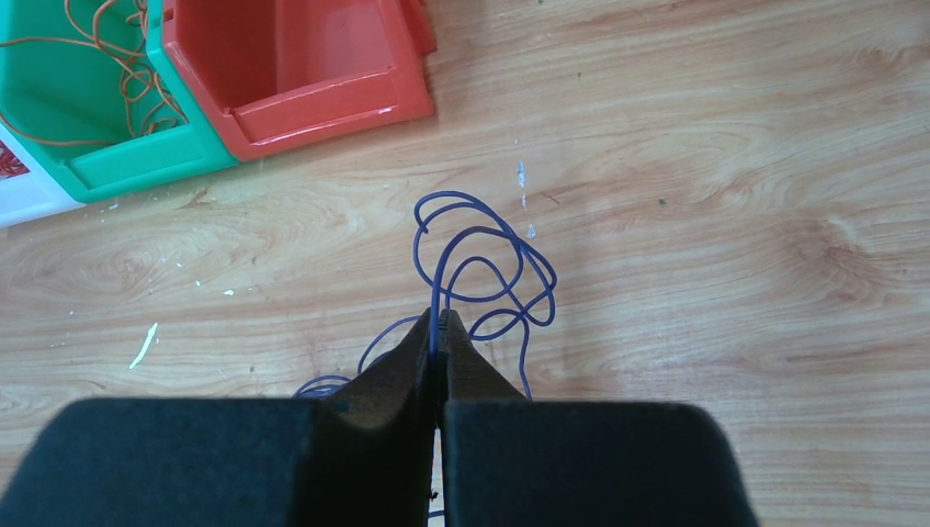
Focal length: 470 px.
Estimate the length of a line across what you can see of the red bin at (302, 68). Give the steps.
Actual span ≈ 12.4 cm
Opposite edges: (184, 80), (424, 80)
Span in the image = 424 - 184 = 240 px
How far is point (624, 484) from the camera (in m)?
0.03
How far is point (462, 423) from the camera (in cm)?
3.3
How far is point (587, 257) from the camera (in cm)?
23.3
